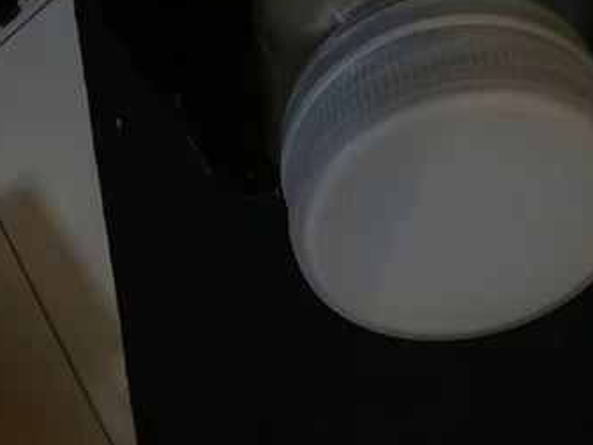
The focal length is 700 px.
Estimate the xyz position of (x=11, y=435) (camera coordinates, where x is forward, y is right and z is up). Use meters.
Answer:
(0.875, -0.351, -0.264)

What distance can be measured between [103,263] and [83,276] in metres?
0.031

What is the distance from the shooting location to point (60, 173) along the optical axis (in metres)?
0.857

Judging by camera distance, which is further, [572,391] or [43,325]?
[43,325]

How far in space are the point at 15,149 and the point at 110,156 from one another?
138 mm

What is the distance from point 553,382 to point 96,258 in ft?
1.729

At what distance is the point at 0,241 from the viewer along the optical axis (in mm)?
887

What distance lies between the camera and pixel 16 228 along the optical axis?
87.9 centimetres

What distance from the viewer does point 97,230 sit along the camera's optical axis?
2.742 ft

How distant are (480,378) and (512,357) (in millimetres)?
37

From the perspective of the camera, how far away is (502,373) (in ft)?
2.120

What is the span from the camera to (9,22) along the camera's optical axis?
0.887 metres

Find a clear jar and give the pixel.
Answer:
(456, 175)

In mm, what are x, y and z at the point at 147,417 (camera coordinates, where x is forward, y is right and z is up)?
(806, -171, -225)

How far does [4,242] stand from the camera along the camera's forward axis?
0.885 m

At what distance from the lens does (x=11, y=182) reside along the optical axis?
2.904 ft
